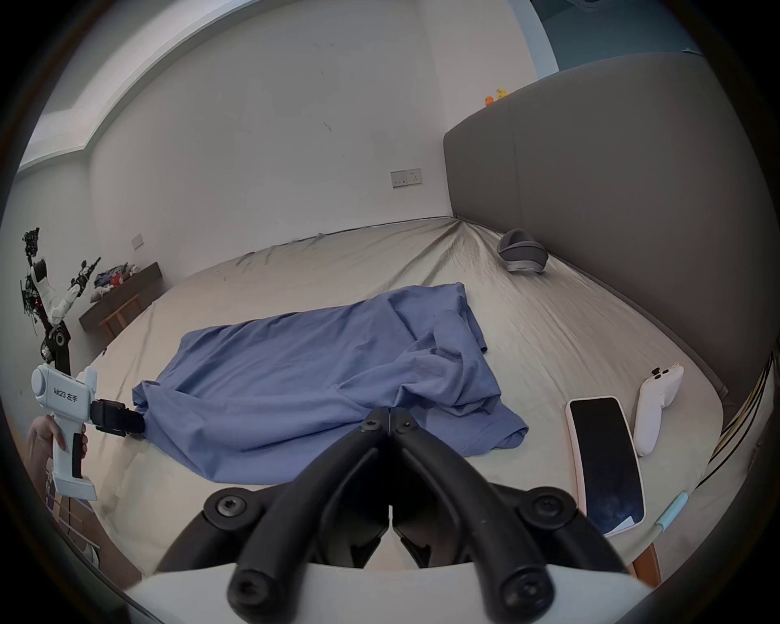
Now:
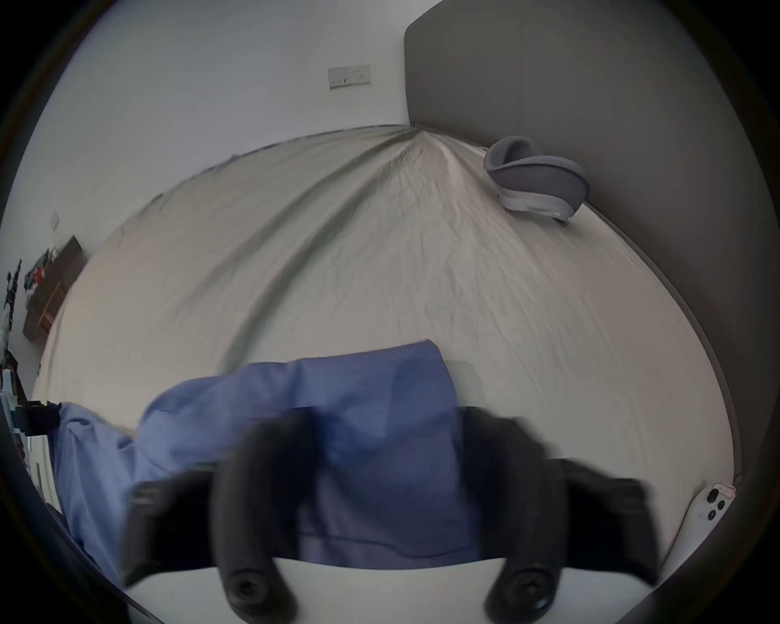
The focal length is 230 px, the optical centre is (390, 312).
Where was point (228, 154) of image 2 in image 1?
[314, 231]
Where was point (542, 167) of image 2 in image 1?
[520, 247]
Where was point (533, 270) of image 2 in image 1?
[515, 293]
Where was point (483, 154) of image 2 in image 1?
[499, 238]
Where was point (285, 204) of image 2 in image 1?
[394, 271]
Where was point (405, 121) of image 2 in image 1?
[449, 213]
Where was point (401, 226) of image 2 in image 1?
[458, 281]
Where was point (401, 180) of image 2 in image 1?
[455, 261]
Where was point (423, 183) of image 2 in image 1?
[466, 262]
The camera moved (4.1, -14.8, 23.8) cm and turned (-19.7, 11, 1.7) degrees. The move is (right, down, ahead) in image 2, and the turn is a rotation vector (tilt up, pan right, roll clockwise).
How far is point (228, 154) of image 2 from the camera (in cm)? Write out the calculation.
Same point in image 1: (314, 231)
Lens distortion: too large to triangulate
Depth ~ 71.3 cm
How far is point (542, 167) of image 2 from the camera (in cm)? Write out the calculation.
Same point in image 1: (520, 247)
Lens distortion: too large to triangulate
Depth ~ 16.4 cm
